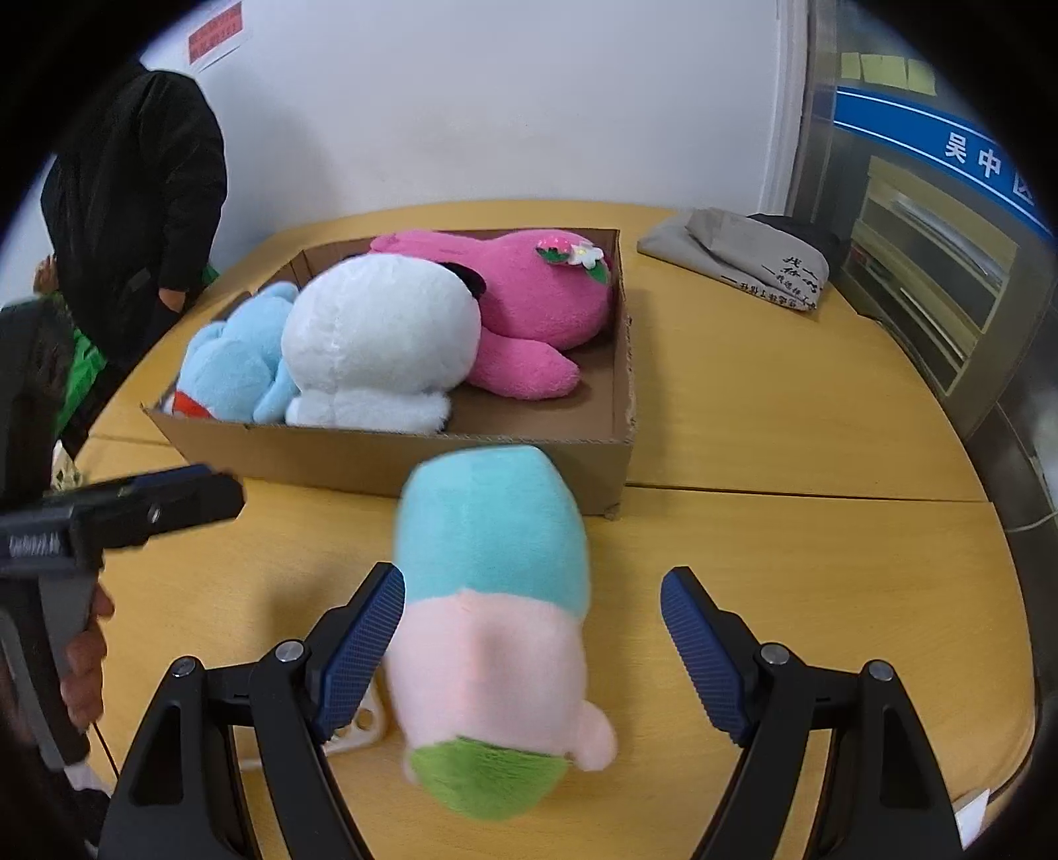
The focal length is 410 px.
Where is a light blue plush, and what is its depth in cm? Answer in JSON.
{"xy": [490, 520], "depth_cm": 17.3}
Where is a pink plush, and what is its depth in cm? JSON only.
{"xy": [541, 309], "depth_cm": 32.9}
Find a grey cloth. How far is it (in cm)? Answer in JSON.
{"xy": [732, 249], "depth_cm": 51.7}
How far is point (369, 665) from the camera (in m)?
0.085
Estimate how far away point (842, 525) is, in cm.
26.8
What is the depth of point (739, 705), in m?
0.062
